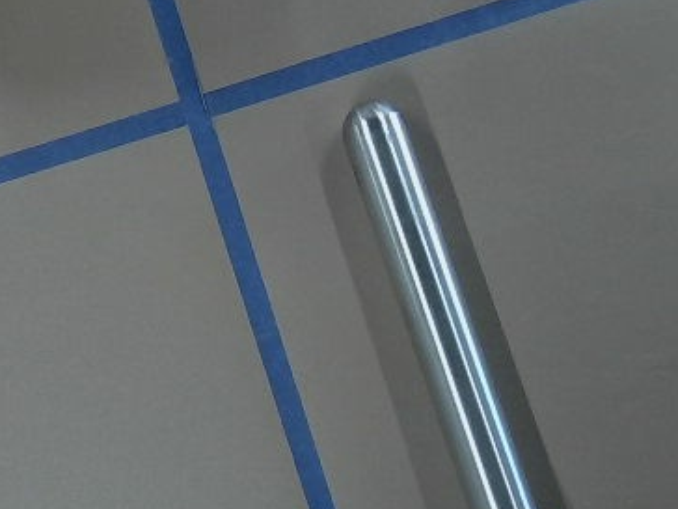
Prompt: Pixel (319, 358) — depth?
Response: 13.5 in.

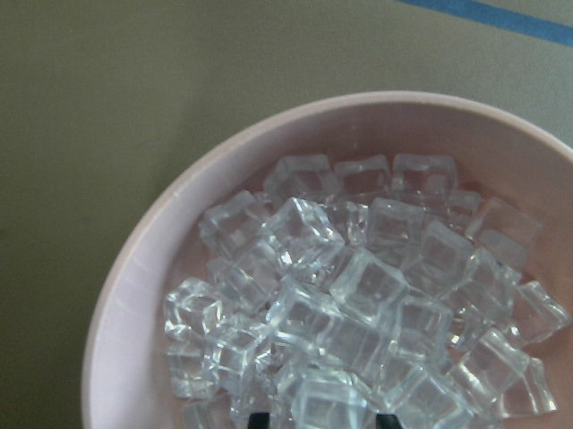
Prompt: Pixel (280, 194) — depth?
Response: 7.0 in.

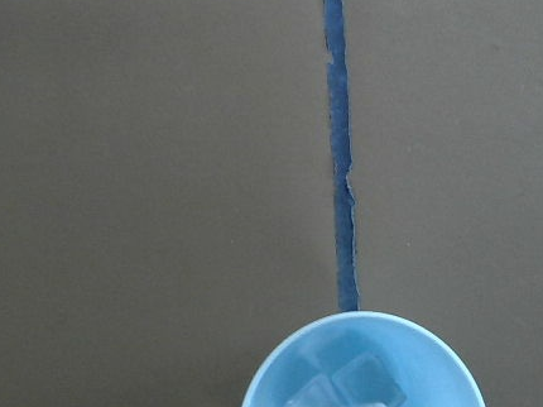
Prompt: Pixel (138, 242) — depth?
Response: 10.6 in.

